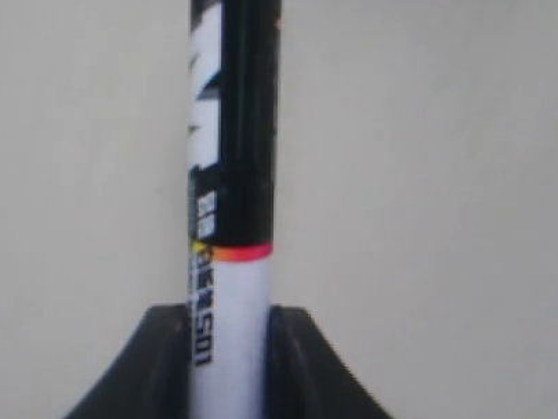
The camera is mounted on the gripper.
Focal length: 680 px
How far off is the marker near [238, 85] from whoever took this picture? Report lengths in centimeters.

Roughly 9.5 centimeters from the viewpoint.

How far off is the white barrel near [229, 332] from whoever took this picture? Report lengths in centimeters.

Roughly 10.3 centimeters from the viewpoint.

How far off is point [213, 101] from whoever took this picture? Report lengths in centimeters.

Roughly 9.6 centimeters from the viewpoint.

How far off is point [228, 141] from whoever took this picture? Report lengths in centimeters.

Roughly 9.7 centimeters from the viewpoint.

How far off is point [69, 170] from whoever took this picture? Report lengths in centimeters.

Roughly 22.7 centimeters from the viewpoint.

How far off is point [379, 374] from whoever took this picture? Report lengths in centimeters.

Roughly 17.0 centimeters from the viewpoint.

